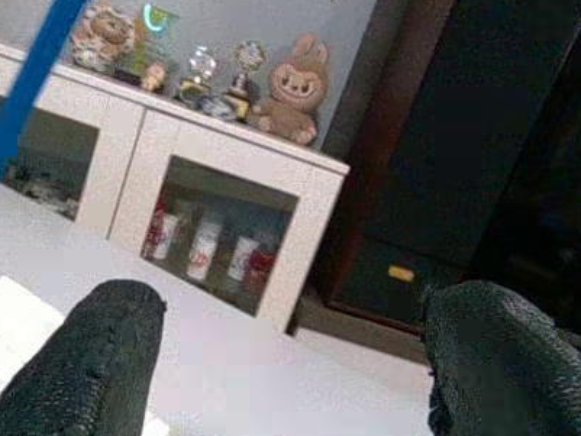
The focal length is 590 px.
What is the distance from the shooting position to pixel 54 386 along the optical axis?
0.065 metres

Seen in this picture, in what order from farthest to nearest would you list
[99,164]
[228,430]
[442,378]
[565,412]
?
[99,164]
[228,430]
[442,378]
[565,412]

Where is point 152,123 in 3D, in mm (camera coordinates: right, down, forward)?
(-229, -156, 964)

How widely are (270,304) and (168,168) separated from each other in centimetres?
30.0

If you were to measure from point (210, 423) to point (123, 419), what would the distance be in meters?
0.326

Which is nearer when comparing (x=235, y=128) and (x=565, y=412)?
(x=565, y=412)

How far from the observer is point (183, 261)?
3.493 ft

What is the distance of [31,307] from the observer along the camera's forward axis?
39.8 centimetres

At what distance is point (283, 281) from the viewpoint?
103.7 centimetres

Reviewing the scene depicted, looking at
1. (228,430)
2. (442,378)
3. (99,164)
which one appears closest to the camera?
(442,378)

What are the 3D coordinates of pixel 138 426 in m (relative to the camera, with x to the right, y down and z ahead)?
(-0.022, 0.030, 0.081)

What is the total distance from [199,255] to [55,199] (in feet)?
0.888

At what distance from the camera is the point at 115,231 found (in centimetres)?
99.0

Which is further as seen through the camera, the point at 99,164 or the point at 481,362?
the point at 99,164

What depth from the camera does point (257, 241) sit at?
3.515 ft

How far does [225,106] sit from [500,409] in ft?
3.264

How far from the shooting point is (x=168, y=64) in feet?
4.343

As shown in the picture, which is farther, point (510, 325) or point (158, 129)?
point (158, 129)

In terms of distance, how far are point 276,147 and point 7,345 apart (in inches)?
27.31

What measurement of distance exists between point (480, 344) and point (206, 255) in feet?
3.248

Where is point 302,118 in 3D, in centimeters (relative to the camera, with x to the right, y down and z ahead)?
(2.3, -21.0, 125.0)

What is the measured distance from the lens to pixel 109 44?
4.181 feet

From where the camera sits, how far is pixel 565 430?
6.4 cm
